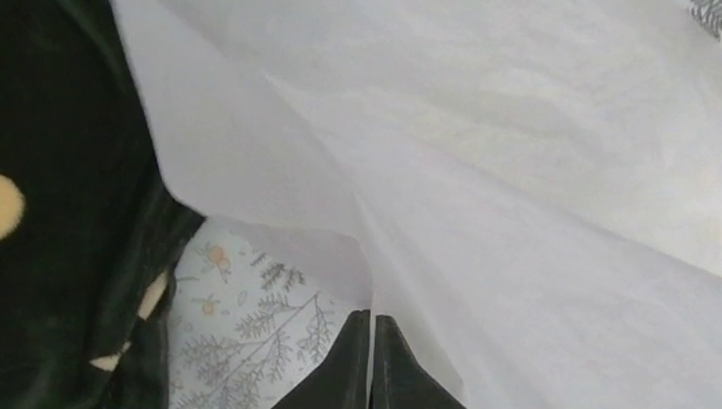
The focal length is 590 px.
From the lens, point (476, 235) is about 38 centimetres away.
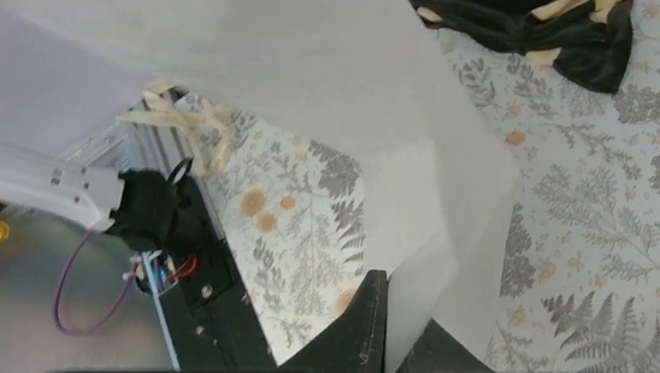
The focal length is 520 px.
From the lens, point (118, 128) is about 92 centimetres away.
